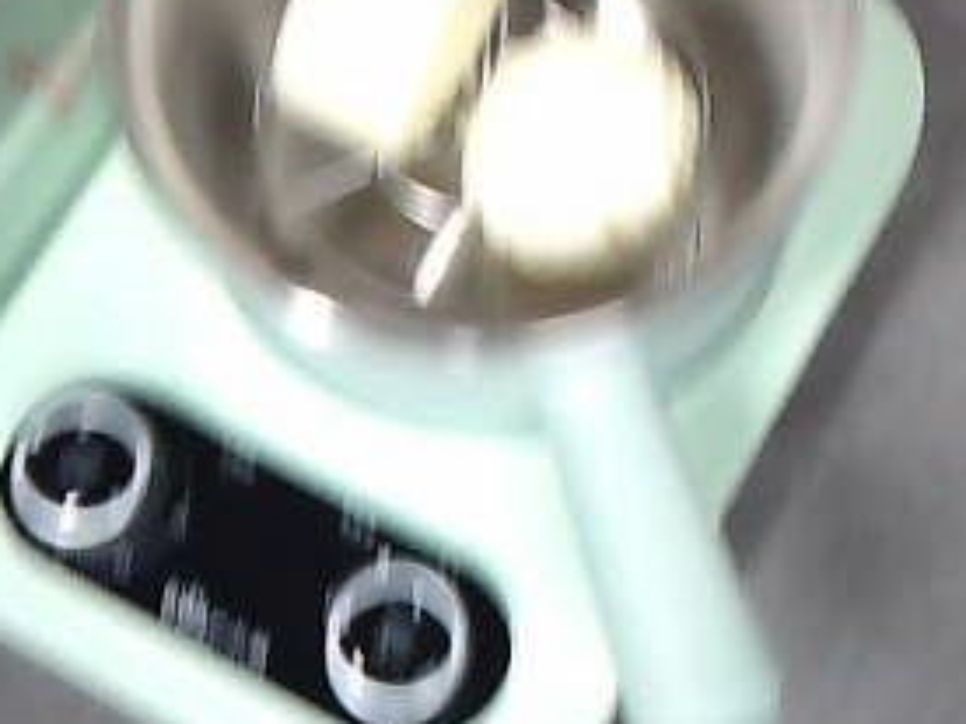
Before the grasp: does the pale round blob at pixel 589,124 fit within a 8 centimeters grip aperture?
yes
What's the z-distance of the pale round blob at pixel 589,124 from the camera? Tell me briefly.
33.8 centimeters.
